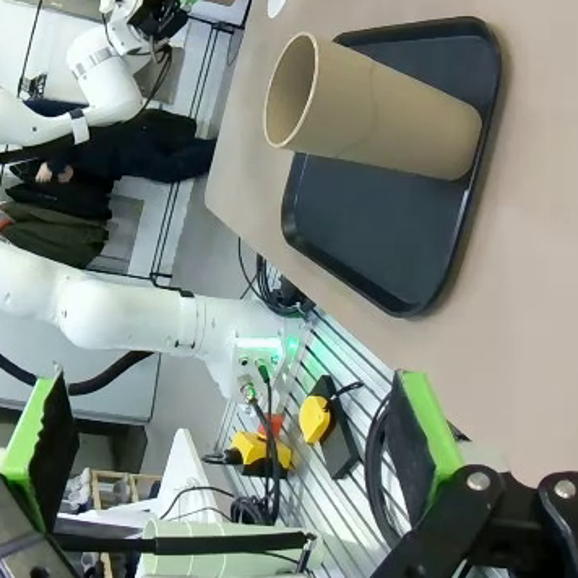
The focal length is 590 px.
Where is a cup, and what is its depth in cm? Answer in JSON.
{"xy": [336, 103], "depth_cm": 38.1}
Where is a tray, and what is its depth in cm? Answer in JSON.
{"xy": [380, 228], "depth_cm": 55.3}
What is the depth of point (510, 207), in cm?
39.3
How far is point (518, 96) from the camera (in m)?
0.401
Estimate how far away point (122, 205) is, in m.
4.329
